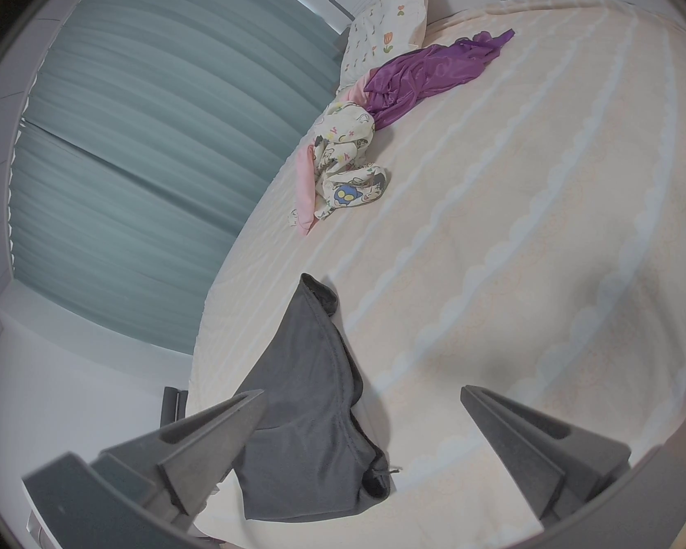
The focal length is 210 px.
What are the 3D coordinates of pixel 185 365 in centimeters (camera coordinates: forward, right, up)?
(202.1, -185.2, -101.4)

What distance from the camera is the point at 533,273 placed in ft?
0.358

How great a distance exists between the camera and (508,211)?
138 millimetres

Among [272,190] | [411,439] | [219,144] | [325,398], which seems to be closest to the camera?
[411,439]

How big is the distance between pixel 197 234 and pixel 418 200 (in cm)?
180.6

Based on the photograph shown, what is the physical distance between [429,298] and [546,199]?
4.94 inches

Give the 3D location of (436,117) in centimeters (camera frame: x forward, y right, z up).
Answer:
(25.9, 13.5, 23.8)

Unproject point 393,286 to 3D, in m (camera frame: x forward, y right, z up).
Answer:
(0.201, 0.049, -0.011)

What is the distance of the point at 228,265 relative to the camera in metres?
1.105

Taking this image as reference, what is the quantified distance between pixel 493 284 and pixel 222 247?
6.182 feet

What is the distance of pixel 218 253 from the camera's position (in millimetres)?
1659

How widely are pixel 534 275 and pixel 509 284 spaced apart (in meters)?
0.018

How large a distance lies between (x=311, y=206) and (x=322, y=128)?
5.18 inches

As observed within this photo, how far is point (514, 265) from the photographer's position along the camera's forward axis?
12.1 cm

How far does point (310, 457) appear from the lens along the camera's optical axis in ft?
0.559

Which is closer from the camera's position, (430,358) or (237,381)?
(430,358)

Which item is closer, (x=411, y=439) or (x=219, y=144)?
(x=411, y=439)

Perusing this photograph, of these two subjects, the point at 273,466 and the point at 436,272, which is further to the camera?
the point at 273,466

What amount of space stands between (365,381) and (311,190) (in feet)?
1.010

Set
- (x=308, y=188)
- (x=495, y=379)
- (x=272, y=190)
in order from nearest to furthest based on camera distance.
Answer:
(x=495, y=379) < (x=308, y=188) < (x=272, y=190)

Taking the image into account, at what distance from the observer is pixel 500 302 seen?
4.73 inches

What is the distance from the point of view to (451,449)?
4.01 inches

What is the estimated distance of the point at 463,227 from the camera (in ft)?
0.542
